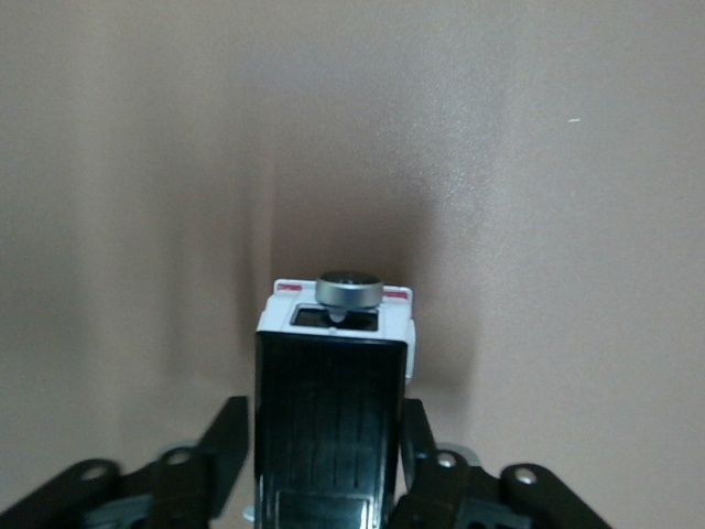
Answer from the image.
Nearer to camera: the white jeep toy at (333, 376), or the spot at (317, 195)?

the white jeep toy at (333, 376)

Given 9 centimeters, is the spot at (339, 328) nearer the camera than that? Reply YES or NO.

NO

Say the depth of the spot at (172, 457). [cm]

11.3 centimeters

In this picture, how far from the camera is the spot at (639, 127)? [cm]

15.4 centimeters

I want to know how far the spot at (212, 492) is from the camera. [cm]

11.7 centimeters

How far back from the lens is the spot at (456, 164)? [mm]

159 millimeters

